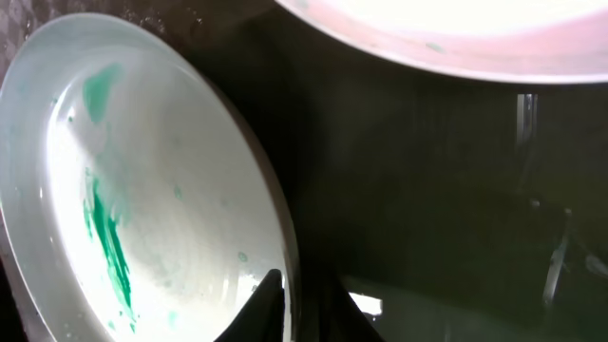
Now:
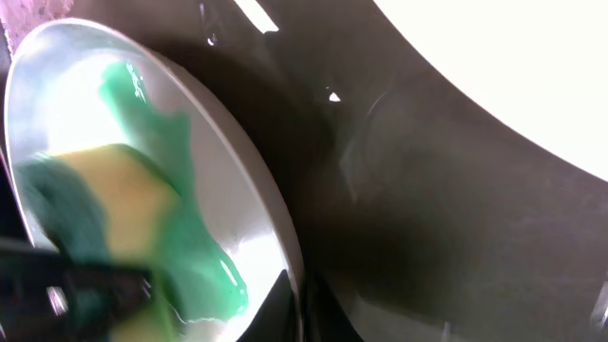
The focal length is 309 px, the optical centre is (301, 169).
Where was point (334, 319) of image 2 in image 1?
on the gripper
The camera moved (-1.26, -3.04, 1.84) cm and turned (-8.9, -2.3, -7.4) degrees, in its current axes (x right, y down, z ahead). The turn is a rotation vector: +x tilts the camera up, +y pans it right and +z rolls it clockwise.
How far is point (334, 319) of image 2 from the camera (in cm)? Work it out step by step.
In image 1: it moves with the camera, so can't triangulate
Depth by eye ≈ 6.2 cm
